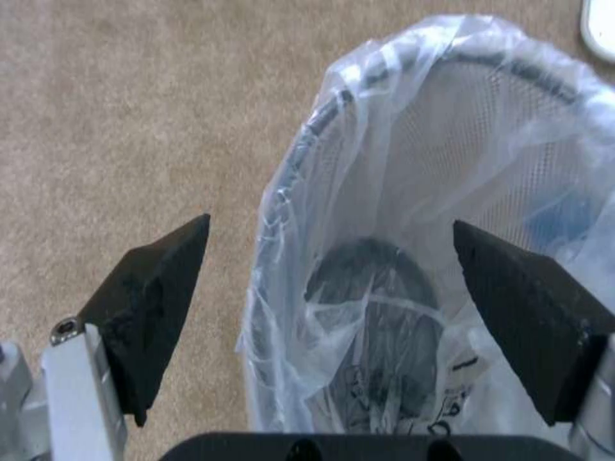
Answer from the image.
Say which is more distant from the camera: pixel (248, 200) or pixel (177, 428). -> Pixel (248, 200).
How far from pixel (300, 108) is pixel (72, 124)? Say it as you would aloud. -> Thirty-five centimetres.
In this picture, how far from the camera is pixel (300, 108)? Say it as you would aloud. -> Forty-eight centimetres.
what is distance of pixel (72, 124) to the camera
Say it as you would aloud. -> Forty-seven centimetres.
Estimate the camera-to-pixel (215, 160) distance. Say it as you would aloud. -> Forty-six centimetres.
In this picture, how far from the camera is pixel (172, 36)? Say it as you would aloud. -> Fifty centimetres.
